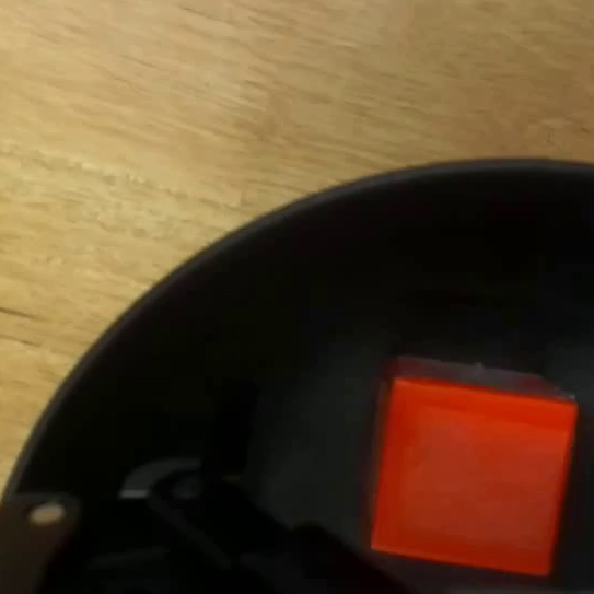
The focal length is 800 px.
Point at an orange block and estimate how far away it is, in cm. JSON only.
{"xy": [477, 440], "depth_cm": 15.9}
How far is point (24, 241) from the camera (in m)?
0.187
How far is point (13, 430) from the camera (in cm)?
19.3
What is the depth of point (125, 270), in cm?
18.7
